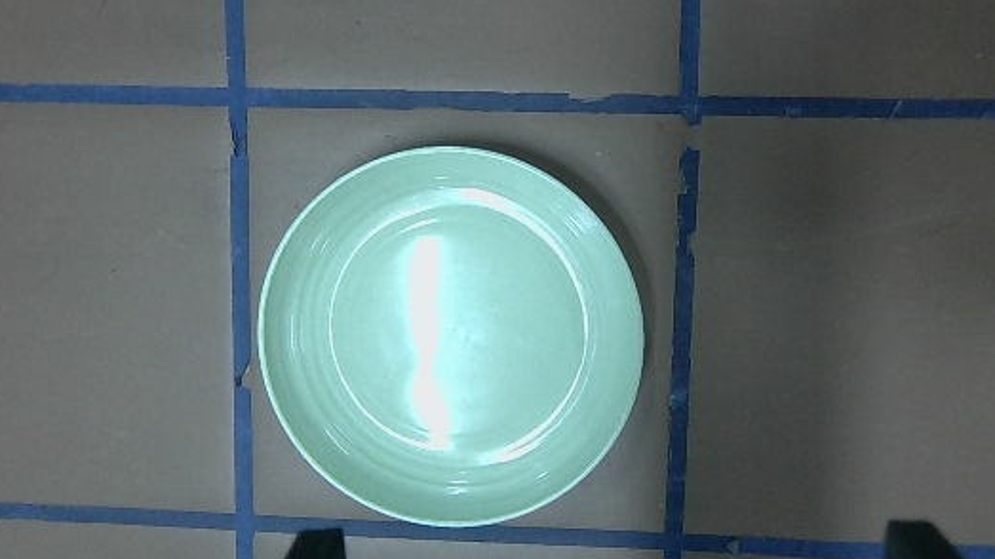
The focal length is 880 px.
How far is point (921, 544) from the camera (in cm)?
13.7
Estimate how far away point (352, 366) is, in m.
0.486
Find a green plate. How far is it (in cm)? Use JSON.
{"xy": [449, 360], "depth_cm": 48.3}
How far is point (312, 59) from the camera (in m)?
0.470
